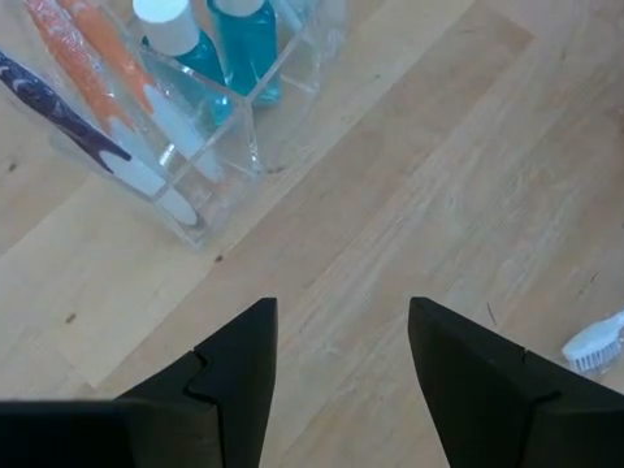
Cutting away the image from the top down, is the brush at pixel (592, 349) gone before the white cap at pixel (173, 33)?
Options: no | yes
no
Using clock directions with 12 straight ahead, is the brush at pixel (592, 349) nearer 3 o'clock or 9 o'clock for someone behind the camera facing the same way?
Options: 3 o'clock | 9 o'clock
3 o'clock
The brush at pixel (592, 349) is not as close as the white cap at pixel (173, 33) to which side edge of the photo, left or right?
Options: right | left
left
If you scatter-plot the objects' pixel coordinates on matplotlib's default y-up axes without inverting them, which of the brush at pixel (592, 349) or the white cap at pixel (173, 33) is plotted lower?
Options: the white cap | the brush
the white cap
